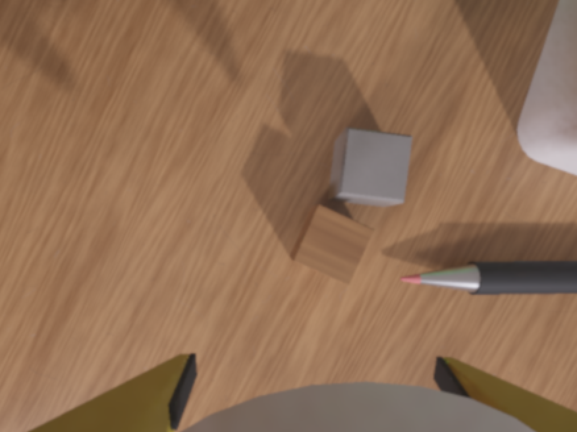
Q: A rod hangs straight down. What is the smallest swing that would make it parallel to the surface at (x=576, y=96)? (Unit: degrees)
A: 0
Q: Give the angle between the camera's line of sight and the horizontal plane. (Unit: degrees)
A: 86
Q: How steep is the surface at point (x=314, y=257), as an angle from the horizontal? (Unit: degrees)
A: 0
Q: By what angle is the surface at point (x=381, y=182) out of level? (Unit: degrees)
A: 0
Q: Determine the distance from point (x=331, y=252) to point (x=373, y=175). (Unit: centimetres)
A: 4
